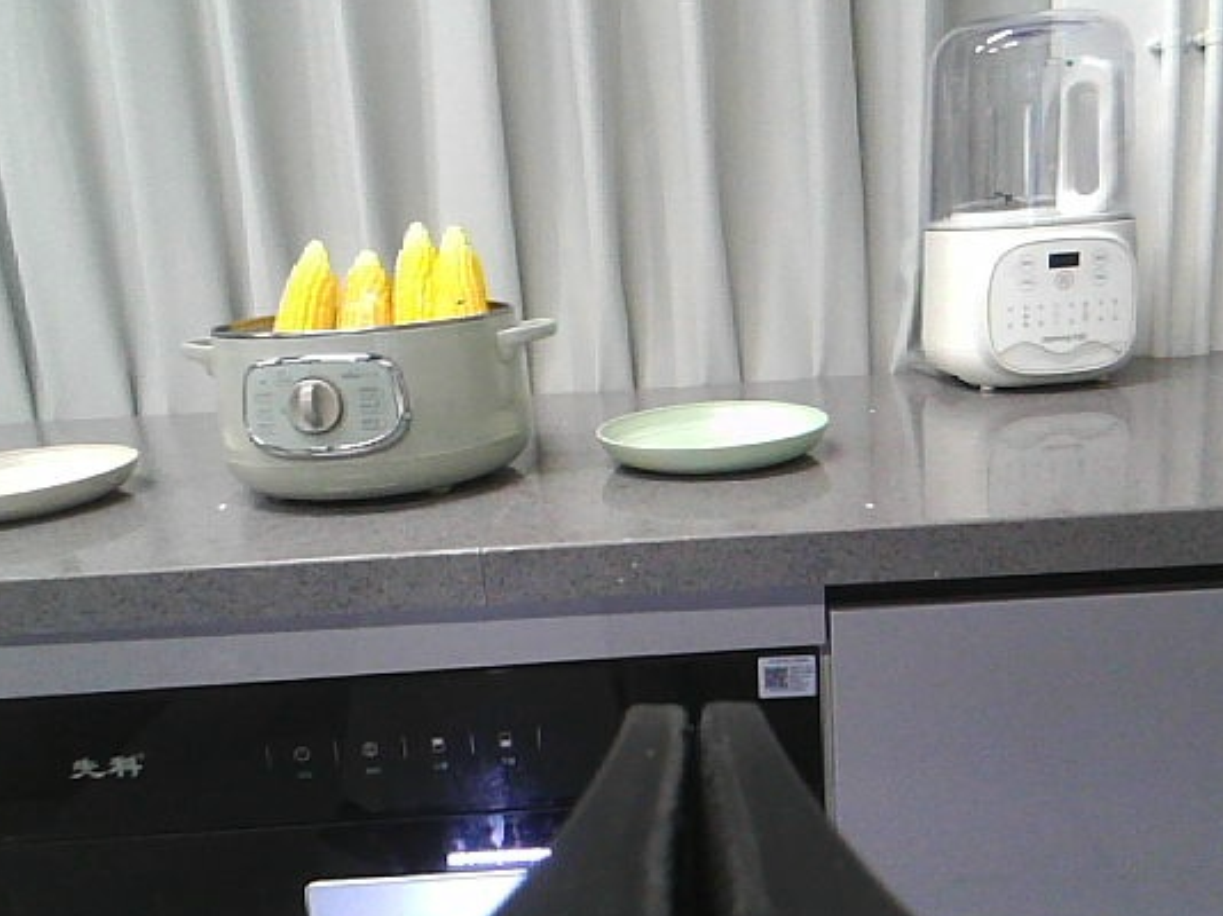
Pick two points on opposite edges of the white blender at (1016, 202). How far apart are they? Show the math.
Actual size ~ 21.6 cm
Edge pixels: (926, 202), (1123, 202)
Size in the image = 1123 - 926 = 197 px
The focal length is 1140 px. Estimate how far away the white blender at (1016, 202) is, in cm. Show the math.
Distance from the camera = focal length * actual size / size in the image = 1140 * 21.6 / 197 = 125.0 cm
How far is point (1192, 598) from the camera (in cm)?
75.8
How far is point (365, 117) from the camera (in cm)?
125.8
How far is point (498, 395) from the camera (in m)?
0.889
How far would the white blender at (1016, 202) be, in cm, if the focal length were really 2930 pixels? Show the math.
Distance from the camera = focal length * actual size / size in the image = 2930 * 21.6 / 197 = 321.3 cm
